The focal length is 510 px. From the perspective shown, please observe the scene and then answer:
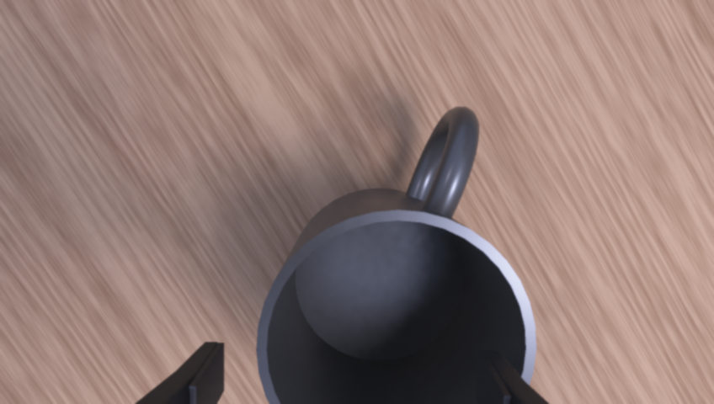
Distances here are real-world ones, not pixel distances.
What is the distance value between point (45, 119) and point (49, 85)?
0.048ft

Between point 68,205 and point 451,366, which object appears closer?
point 451,366

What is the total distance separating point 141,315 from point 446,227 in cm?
15.8

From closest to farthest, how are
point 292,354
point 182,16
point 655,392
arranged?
point 292,354 → point 182,16 → point 655,392

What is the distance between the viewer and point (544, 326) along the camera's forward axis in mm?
238

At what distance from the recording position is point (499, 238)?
9.18 inches

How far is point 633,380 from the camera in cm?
24.1

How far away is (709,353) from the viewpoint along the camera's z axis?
0.241 m

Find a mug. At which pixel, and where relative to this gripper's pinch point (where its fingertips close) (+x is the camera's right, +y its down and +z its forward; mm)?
(395, 294), offset (19, -5, 89)

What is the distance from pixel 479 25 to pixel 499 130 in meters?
0.046

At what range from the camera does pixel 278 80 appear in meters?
0.224

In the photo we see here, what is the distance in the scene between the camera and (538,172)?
231 millimetres

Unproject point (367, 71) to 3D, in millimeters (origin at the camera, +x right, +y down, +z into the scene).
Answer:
(5, -57, 225)

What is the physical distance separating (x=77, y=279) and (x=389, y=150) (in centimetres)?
15.2

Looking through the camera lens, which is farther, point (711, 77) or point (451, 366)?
point (711, 77)

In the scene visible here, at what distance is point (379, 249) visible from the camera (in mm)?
229

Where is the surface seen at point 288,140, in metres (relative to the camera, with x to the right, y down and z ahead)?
(-0.030, -0.027, 0.227)

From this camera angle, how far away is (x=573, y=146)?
230 millimetres
